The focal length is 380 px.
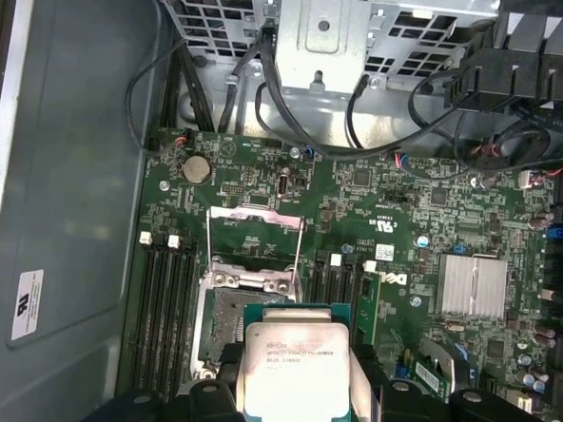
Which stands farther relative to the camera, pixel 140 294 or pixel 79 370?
pixel 140 294

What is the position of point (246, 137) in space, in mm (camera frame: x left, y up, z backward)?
(26, 55, -284)

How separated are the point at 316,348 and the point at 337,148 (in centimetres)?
16.7

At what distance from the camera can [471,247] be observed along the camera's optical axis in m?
0.278

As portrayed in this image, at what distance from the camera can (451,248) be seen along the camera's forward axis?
27.8 centimetres

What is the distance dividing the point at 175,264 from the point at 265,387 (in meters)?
0.146

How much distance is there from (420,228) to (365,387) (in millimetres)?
180

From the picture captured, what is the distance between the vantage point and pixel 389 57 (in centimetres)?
26.8

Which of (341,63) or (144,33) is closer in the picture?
(341,63)

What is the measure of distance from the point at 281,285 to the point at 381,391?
0.541ft

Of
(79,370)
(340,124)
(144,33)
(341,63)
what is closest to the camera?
(341,63)

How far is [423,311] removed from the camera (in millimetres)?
276

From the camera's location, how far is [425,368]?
233 mm

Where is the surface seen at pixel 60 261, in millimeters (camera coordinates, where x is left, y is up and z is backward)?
(114, -26, -191)

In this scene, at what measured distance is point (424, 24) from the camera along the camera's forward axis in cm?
22.4

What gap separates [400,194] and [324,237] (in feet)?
0.212

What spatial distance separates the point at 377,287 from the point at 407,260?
0.034 m

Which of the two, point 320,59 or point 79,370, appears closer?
point 320,59

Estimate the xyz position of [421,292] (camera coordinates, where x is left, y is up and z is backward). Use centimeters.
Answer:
(-10.3, -6.0, -27.7)

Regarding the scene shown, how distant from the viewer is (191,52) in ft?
0.959

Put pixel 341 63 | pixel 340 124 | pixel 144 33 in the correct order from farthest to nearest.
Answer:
pixel 340 124, pixel 144 33, pixel 341 63

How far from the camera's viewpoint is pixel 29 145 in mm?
151

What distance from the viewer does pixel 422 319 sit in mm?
275
